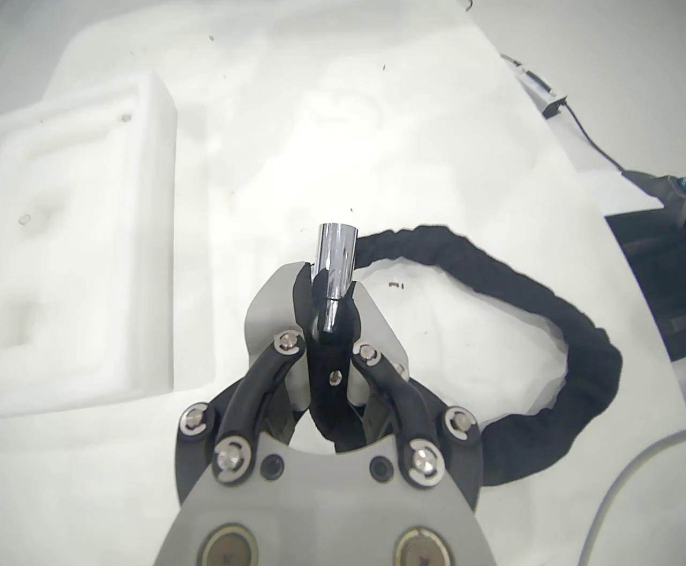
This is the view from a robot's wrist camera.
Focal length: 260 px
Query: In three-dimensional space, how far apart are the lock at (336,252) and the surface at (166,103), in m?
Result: 0.280 m
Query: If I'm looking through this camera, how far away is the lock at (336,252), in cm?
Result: 12.2 cm
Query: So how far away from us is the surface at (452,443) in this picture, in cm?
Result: 6.7 cm
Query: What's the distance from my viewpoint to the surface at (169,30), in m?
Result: 0.332 m
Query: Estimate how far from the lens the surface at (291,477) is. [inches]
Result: 2.2 in
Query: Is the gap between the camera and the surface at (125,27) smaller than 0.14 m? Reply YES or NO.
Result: NO
